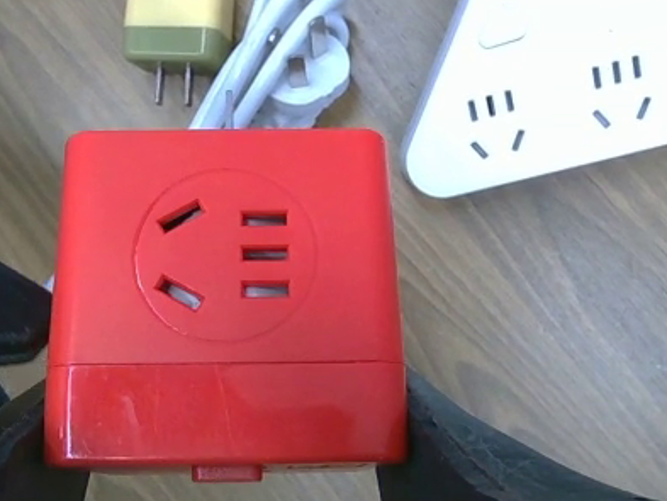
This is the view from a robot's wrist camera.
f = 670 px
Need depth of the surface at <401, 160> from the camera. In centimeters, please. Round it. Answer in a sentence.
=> The distance from the camera to the surface at <401, 160> is 29 cm.
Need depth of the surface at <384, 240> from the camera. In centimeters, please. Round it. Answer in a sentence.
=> The distance from the camera to the surface at <384, 240> is 12 cm.
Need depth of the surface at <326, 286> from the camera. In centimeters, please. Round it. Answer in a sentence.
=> The distance from the camera to the surface at <326, 286> is 11 cm.
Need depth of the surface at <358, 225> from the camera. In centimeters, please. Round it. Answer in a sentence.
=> The distance from the camera to the surface at <358, 225> is 12 cm.
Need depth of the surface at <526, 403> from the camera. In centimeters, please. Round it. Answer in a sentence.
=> The distance from the camera to the surface at <526, 403> is 29 cm.
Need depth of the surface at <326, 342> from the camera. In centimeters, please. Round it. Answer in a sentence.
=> The distance from the camera to the surface at <326, 342> is 11 cm.
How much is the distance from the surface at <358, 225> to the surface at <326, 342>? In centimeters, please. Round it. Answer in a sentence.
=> The vector from the surface at <358, 225> to the surface at <326, 342> has a length of 2 cm.
